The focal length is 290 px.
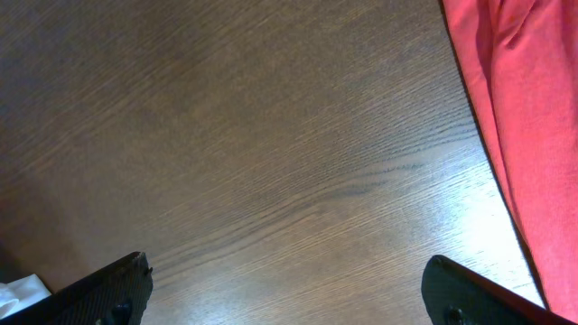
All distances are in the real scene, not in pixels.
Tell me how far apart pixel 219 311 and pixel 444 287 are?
30.0 centimetres

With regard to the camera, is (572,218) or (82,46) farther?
(82,46)

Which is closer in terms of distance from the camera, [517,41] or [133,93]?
[517,41]

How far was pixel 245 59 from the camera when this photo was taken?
9.79 inches

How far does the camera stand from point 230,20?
0.242 meters

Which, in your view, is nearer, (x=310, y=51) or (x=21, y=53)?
(x=310, y=51)

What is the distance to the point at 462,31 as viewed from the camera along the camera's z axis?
0.716 feet

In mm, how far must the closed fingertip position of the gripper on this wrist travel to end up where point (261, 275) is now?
228

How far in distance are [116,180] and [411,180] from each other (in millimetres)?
286

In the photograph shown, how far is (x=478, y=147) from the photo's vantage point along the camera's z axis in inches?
9.59

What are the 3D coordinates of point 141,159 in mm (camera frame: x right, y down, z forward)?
(-142, -2, 286)

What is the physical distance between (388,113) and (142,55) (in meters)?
0.221

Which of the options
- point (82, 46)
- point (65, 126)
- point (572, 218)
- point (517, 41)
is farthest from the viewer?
point (65, 126)

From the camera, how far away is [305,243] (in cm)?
28.8

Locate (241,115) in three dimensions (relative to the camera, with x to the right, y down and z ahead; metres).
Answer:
(-0.040, -0.041, 0.262)

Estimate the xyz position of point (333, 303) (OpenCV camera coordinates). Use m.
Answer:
(0.049, 0.148, 0.303)

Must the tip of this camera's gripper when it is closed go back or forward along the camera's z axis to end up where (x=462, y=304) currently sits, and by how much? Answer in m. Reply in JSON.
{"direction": "back", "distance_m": 0.020}

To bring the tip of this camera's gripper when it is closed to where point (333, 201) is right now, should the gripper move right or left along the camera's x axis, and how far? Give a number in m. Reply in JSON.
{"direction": "right", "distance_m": 0.044}

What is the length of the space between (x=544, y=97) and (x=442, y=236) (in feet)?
0.448

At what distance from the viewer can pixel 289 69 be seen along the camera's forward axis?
246 millimetres

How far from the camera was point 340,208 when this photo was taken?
0.898 feet

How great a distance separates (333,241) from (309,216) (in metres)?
0.035

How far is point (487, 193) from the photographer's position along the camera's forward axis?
25.3cm

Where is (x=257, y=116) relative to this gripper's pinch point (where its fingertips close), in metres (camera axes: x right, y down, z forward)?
(-0.025, -0.075, 0.166)

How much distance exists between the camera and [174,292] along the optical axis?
0.325 metres

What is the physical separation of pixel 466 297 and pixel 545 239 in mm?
247

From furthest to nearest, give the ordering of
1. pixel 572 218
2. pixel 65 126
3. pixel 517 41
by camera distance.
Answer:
pixel 65 126
pixel 572 218
pixel 517 41
